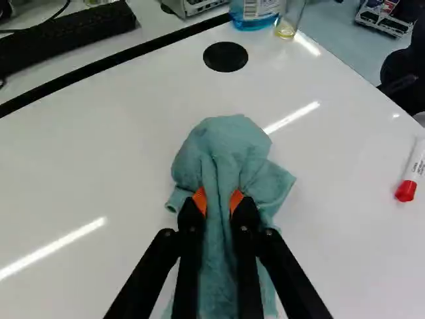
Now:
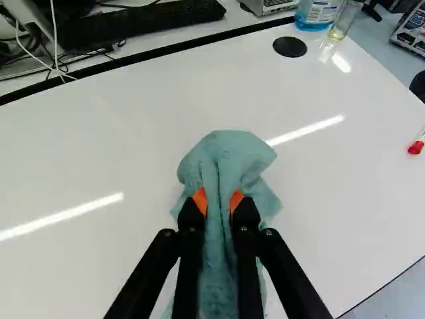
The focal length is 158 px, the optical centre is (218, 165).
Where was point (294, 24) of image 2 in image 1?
[231, 23]
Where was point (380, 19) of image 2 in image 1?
[341, 0]
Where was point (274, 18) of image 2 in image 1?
[204, 18]
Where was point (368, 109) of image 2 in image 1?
[336, 136]
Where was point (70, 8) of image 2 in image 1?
out of view
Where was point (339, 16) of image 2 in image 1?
[285, 5]
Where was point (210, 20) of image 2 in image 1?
[119, 33]
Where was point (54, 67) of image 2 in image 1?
out of view
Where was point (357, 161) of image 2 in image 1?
[328, 226]
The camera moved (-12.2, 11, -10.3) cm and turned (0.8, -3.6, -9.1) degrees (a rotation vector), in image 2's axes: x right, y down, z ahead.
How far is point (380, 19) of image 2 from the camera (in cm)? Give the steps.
In image 1: (341, 0)
Lens distortion: too large to triangulate
Estimated depth ≈ 189.7 cm
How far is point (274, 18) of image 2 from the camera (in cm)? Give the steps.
In image 1: (204, 18)
Lens distortion: small
Corrected for the turn = (204, 18) rotated by (-0.8, 3.6, 9.1) degrees = (237, 22)
Parallax in x = 237 - 274 = -37 px
Pixels from centre = 237 - 218 = 19 px
Depth = (focal length · move right - pixels from centre · move ahead) / parallax = (158 · (-12.2) - 19 · (-10.3)) / (-37) = (-1927.6 - (-195.7)) / (-37) = -1731.9 / (-37) = 46.8 cm
